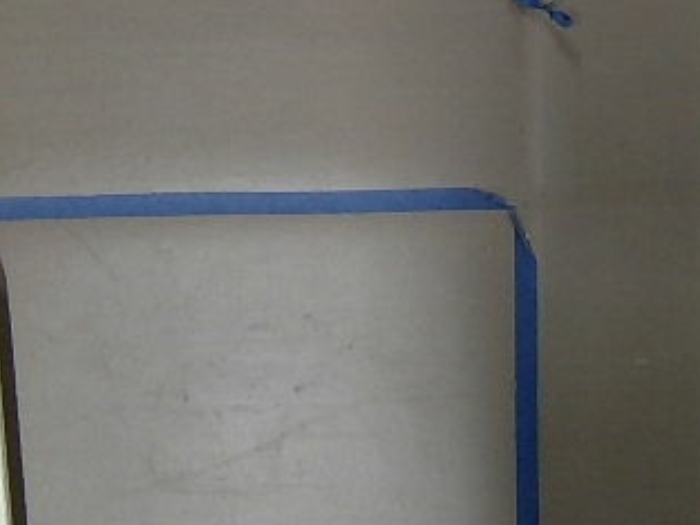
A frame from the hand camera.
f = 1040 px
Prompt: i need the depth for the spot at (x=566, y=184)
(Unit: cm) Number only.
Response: 44.1

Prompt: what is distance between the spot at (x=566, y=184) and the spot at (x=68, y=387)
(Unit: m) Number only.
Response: 0.236

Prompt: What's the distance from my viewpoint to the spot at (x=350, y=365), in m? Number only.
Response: 0.463

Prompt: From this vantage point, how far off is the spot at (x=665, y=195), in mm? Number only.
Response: 437

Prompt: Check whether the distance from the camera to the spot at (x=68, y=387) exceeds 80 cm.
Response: no

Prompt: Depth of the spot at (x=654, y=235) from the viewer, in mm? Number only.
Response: 440

